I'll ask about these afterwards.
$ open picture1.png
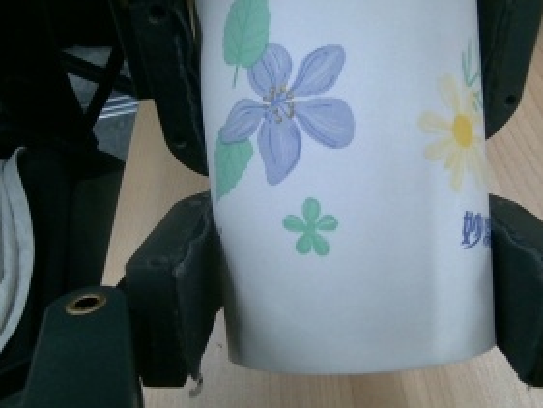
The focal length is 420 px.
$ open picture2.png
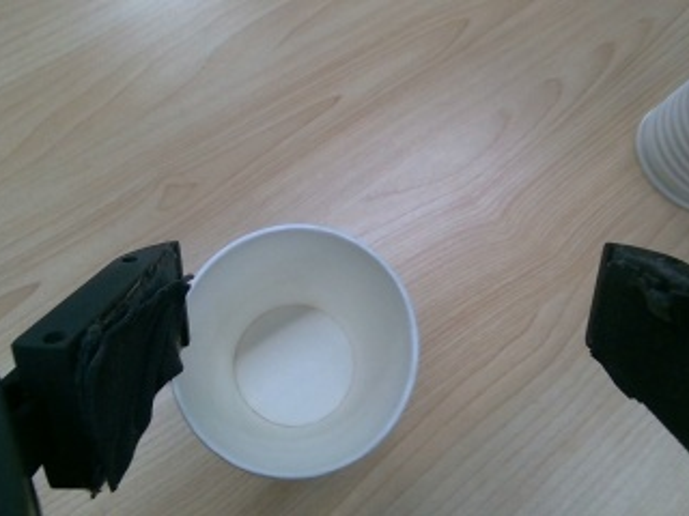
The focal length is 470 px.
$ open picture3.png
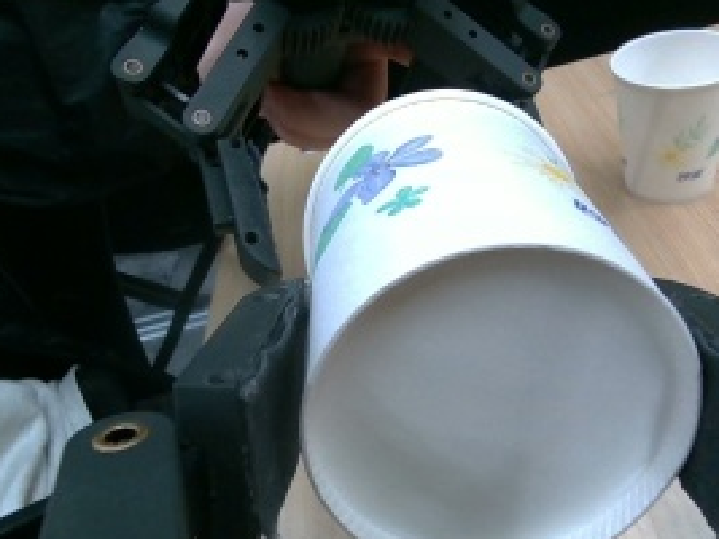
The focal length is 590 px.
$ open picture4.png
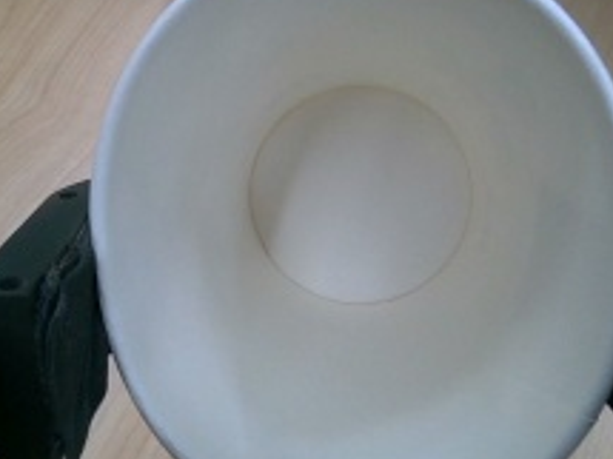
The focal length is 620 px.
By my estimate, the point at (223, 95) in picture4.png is 98 mm from the camera.
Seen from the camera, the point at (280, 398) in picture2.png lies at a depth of 205 mm.
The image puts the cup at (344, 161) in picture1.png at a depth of 65 mm.
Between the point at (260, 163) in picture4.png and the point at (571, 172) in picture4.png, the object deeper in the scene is the point at (260, 163) in picture4.png.
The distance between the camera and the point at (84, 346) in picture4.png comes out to 80 mm.
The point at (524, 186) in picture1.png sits 187 mm from the camera.
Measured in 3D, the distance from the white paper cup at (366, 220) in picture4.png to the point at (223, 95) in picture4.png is 45 mm.
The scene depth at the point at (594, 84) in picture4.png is 80 mm.
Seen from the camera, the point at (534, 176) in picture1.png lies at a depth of 188 mm.
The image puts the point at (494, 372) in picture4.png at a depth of 94 mm.
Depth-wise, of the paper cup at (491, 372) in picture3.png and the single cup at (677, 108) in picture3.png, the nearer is the paper cup.
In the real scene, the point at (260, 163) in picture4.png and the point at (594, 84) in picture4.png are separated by 66 mm, point to point.
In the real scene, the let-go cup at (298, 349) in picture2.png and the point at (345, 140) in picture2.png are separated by 112 mm, point to point.
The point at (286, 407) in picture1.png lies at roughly 164 mm from the camera.
